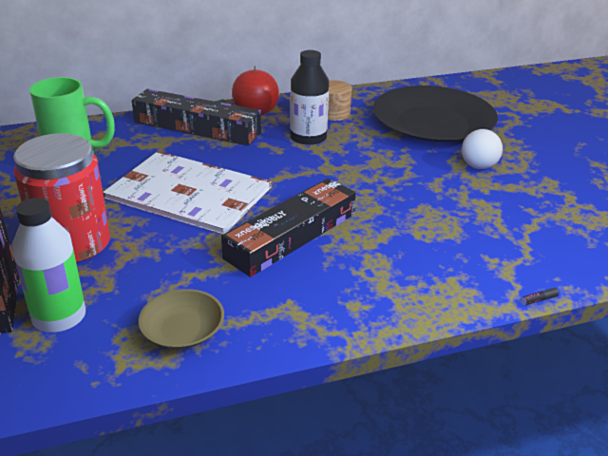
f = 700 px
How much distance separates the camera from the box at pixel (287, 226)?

32 inches

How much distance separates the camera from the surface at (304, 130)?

41 inches

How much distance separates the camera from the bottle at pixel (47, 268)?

27 inches

